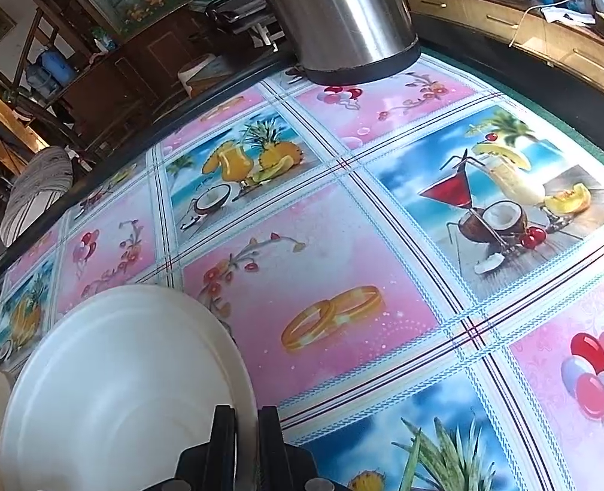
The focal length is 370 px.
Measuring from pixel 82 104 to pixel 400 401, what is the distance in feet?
9.954

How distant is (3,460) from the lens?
118mm

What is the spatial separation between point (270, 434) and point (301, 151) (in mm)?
233

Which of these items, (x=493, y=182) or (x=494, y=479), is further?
(x=493, y=182)

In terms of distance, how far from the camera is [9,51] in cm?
250.3

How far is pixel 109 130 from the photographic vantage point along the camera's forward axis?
1721mm

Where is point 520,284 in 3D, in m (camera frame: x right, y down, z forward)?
(0.107, 0.013, 0.156)

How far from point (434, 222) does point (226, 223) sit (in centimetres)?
14.4

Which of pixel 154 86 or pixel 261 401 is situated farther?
pixel 154 86

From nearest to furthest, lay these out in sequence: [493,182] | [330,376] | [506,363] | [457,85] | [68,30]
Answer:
[506,363], [330,376], [493,182], [457,85], [68,30]

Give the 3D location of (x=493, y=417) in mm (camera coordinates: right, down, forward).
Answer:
(82, 64, 125)

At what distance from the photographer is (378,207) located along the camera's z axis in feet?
0.722

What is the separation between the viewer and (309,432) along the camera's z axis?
0.147m

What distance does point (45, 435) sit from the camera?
142 millimetres

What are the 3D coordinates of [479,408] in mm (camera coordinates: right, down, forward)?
(77, 62, 129)

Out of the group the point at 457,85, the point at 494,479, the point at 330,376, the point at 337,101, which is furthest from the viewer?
the point at 337,101

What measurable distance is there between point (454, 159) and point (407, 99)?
91mm

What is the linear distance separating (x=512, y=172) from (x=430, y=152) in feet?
0.188

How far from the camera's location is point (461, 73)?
0.945 feet

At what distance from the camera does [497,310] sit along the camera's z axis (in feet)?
0.503

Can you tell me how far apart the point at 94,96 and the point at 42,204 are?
68.44 inches

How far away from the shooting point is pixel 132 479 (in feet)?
0.472
